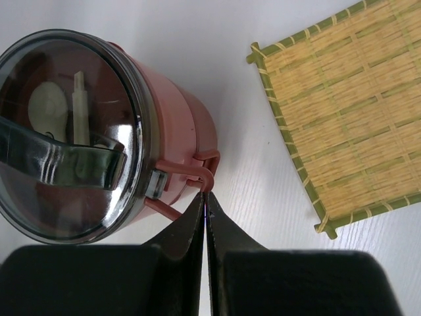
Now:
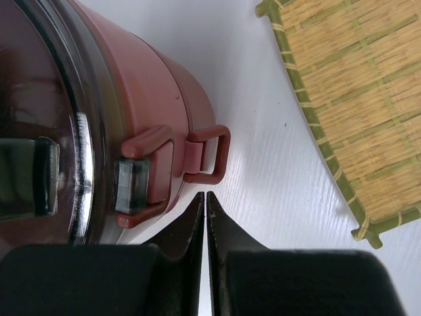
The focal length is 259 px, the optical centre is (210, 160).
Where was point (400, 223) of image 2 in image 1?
[352, 221]
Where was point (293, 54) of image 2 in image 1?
[274, 91]
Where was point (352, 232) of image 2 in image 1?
[314, 226]
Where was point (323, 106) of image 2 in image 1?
[296, 130]
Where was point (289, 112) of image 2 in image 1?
[271, 133]
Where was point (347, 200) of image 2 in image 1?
[312, 201]
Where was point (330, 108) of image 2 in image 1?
[301, 131]
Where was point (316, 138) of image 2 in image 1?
[290, 153]
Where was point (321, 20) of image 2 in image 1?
[295, 67]
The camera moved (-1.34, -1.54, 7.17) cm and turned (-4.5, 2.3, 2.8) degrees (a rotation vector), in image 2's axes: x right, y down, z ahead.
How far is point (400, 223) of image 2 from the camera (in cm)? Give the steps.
In image 1: (352, 221)
Lens distortion: small
With the camera's turn undone = (352, 221) rotated by (4.5, -2.3, -2.8) degrees = (339, 192)
Shift in x = 339 - 400 = -61 px
Pixels from centre = 339 - 210 = 129 px
Depth = (focal length × move right - pixels from centre × move ahead) / shift = (259 × (-1.34) - 129 × 7.17) / (-61) = (-347.06 - 924.93) / (-61) = -1271.99 / (-61) = 20.9 cm
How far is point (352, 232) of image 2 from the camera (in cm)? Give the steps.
In image 1: (314, 226)
Lens distortion: small
With the camera's turn undone = (314, 226) rotated by (4.5, -2.3, -2.8) degrees = (303, 199)
Shift in x = 303 - 352 = -49 px
Pixels from centre = 303 - 210 = 93 px
Depth = (focal length × move right - pixels from centre × move ahead) / shift = (259 × (-1.34) - 93 × 7.17) / (-49) = (-347.06 - 666.81) / (-49) = -1013.87 / (-49) = 20.7 cm
